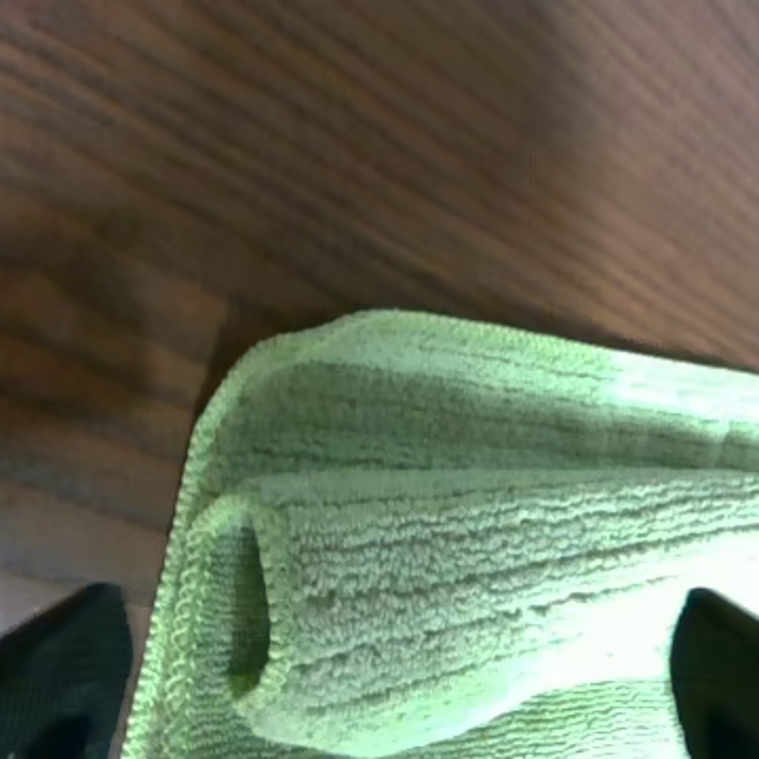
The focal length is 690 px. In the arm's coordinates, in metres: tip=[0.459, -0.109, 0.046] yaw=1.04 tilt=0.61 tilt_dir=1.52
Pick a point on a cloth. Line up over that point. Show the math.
Cloth: pixel (559, 528)
Spot straight below the gripper: (340, 581)
Gap right in the image: about 0.053 m
Gap up in the image: about -0.005 m (measured parallel to the ground, though from here the point appears above the landing spot)
Image right, in the arm's axes = (cos(yaw), sin(yaw)) = (cos(1.04), sin(1.04)) = (0.506, 0.862)
Image up, in the arm's axes = (-sin(yaw), cos(yaw)) = (-0.862, 0.506)
Move = gap right * image right + gap up * image up = 0.053 * (0.506, 0.862) + (-0.005) * (-0.862, 0.506) = (0.031, 0.043) m
Goal = tip + move = (0.459, -0.109) + (0.031, 0.043) = (0.490, -0.066) m
Length of the move = sqrt(0.031^2 + 0.043^2) = 0.053 m
Lined up already (within 0.02 m)? 0.053 >= 0.02, so no
